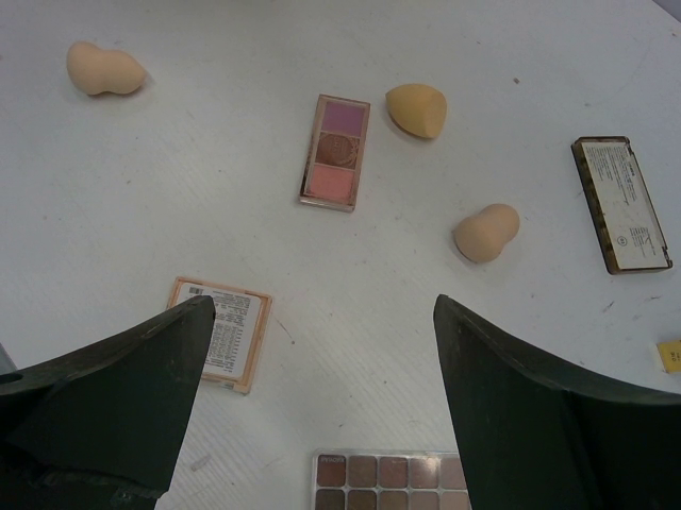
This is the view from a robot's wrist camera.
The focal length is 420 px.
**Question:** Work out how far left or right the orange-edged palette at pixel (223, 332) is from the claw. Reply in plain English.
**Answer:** Should be 7.6 centimeters to the left.

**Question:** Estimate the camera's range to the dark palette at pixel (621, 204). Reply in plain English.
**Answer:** The camera is 35.8 centimeters from the dark palette at pixel (621, 204).

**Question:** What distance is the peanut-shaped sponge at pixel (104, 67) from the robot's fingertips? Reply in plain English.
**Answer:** 31.0 centimeters, roughly.

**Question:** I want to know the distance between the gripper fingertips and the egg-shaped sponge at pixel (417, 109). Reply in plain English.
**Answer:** It's 25.1 centimeters.

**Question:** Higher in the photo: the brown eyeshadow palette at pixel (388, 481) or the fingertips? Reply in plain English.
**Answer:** In the photo, the fingertips appear higher than the brown eyeshadow palette at pixel (388, 481).

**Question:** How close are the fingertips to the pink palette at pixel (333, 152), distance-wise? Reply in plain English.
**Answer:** 23.1 centimeters away.

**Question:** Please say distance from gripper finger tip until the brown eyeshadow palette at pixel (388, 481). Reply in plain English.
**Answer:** roughly 18.6 centimeters

